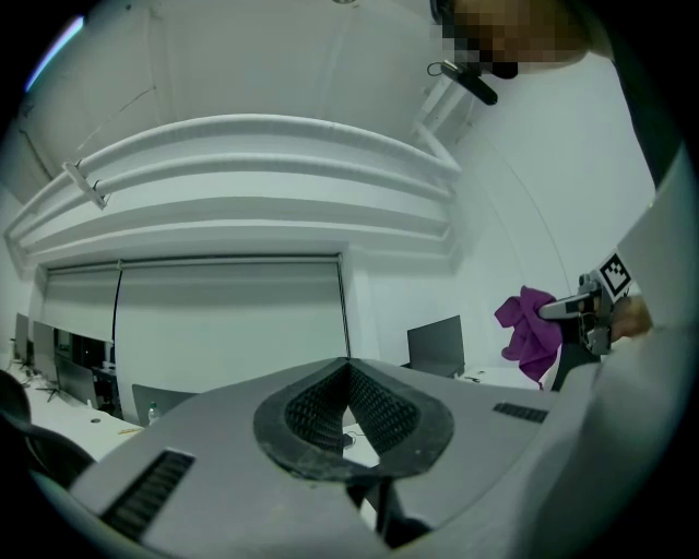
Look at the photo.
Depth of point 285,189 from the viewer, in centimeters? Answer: Around 89.9cm.
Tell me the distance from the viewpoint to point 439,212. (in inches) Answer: It's roughly 53.7in from the lens.
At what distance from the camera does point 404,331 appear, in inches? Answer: Maybe 39.4in.
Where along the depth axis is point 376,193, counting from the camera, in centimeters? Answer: Roughly 113.9cm from the viewpoint.
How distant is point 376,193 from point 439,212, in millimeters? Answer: Roughly 680mm in a straight line.
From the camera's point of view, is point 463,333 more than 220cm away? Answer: No
